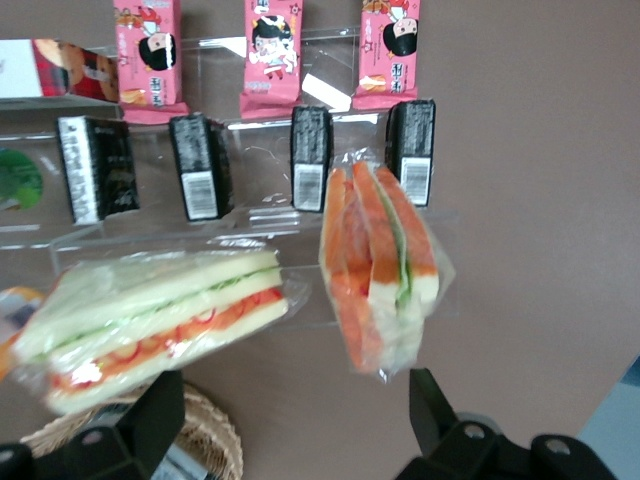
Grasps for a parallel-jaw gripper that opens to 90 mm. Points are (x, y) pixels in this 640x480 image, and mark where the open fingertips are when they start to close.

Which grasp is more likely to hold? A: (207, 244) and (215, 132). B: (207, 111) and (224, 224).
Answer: B

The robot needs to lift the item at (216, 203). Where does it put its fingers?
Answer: [[175, 174], [243, 165]]

